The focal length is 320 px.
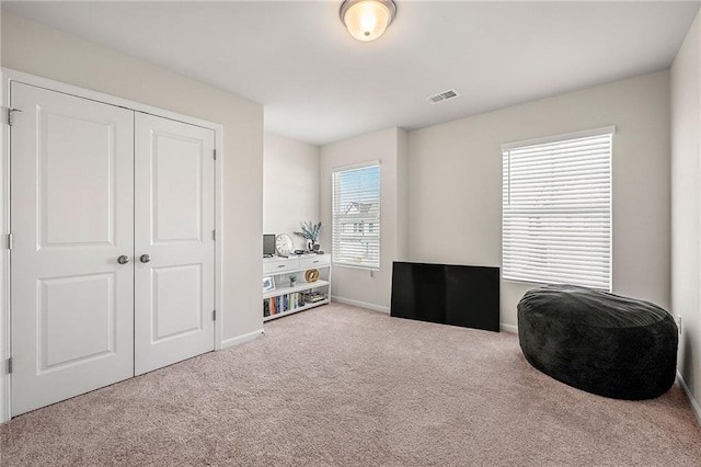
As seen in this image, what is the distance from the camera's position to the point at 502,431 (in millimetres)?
1846

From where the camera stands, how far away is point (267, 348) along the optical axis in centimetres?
314

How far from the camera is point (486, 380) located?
2449 mm

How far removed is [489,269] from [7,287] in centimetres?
418

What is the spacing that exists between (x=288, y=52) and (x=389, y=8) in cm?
89

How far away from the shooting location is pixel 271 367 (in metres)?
2.70

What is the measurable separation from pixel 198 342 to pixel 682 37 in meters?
4.54

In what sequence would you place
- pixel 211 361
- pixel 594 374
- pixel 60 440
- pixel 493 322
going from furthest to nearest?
pixel 493 322 → pixel 211 361 → pixel 594 374 → pixel 60 440

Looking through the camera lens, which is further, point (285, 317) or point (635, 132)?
point (285, 317)

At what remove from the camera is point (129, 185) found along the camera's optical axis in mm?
2492

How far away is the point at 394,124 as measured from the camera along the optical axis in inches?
165

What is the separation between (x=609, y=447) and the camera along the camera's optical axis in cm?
171

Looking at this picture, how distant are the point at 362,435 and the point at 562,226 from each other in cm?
285

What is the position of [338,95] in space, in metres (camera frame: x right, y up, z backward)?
(-0.12, 1.41, -3.25)

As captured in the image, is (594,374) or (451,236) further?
(451,236)

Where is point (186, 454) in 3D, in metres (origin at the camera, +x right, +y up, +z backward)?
(-0.86, -1.16, -1.67)

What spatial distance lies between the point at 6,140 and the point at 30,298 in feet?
3.31

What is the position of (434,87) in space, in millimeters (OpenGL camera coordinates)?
(808, 1410, -3051)

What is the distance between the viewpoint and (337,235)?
504 cm

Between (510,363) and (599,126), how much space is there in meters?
2.39

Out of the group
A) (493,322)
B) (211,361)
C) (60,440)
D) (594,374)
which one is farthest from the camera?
(493,322)

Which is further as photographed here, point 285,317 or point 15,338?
point 285,317

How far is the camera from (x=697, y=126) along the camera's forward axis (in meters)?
2.05
